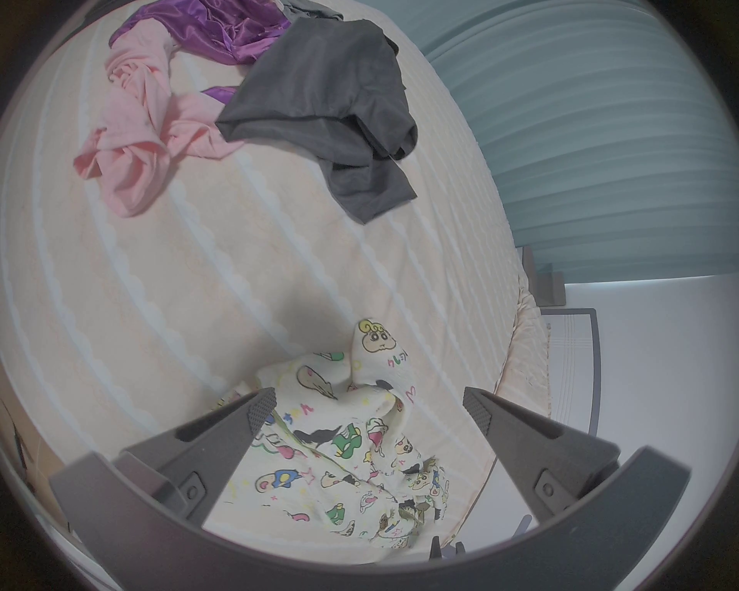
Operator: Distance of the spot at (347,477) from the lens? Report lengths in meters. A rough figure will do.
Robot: 0.21
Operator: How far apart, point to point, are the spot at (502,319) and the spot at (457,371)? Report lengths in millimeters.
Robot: 392
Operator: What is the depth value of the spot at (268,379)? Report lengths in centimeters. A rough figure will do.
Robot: 17
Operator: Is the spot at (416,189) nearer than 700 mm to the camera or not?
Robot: yes
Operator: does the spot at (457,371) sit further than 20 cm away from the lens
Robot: yes
